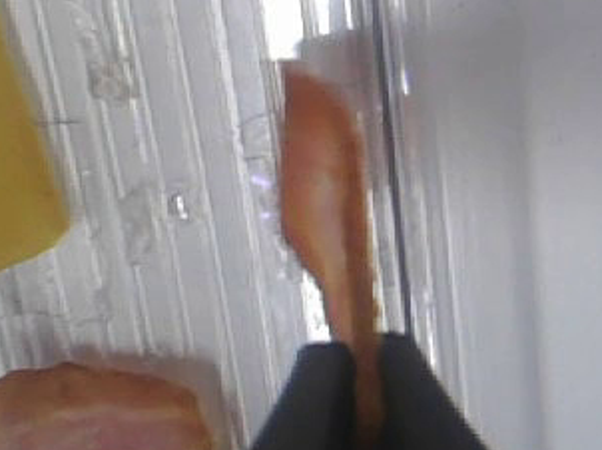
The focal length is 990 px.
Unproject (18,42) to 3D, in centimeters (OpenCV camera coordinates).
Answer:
(-6.6, -4.3, 23.6)

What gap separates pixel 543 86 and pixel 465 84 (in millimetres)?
17

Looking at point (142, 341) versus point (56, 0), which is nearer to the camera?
point (56, 0)

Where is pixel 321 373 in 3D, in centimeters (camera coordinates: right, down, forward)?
(0.2, 1.6, 10.8)

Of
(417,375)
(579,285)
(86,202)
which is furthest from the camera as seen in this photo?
(86,202)

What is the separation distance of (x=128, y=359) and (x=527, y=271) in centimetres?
10.8

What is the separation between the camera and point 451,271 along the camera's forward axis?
233 mm

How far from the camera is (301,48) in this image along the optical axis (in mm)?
220

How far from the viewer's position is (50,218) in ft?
0.793

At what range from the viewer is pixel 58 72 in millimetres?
239

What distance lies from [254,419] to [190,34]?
10.2 centimetres

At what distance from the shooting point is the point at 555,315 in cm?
23.0

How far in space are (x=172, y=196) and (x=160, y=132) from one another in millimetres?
16

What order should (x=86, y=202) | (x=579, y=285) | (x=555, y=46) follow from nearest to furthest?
(x=555, y=46) → (x=579, y=285) → (x=86, y=202)

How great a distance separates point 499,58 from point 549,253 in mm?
47

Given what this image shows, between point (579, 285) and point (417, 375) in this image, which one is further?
point (579, 285)

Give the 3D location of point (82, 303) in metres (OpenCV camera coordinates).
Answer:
(-0.057, 0.020, 0.266)

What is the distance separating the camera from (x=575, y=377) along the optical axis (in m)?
0.236

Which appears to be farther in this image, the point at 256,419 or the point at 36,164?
the point at 256,419

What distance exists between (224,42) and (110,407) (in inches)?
3.94

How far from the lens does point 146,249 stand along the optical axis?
0.254 metres

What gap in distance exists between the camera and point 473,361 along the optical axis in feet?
0.792

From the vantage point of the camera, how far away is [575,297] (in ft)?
0.745
